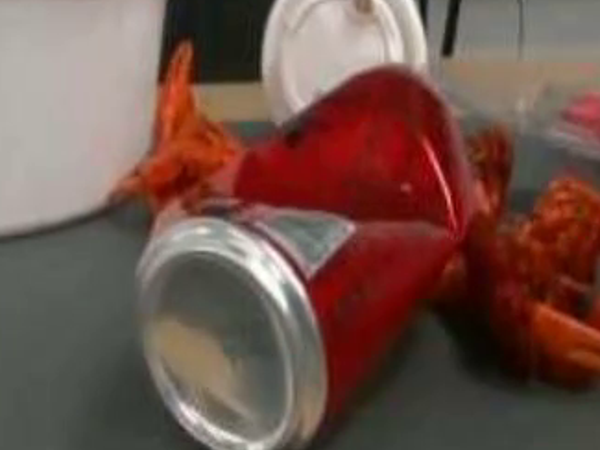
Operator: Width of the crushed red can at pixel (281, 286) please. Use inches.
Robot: Approximately 2.7 inches.
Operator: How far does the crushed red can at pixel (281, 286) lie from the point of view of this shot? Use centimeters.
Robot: Approximately 20.1 centimeters.
